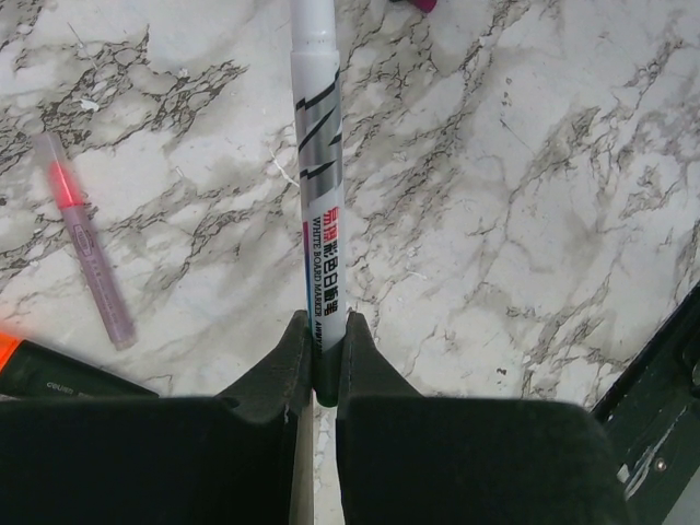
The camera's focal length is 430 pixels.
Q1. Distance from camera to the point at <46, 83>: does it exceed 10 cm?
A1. yes

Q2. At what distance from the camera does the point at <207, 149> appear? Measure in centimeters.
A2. ~26 cm

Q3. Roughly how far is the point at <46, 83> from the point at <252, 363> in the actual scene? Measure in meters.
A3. ~0.19 m

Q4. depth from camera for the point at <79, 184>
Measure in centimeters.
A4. ~23 cm

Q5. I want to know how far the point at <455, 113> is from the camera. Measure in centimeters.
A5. ~32 cm

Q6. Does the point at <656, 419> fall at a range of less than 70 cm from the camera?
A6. yes

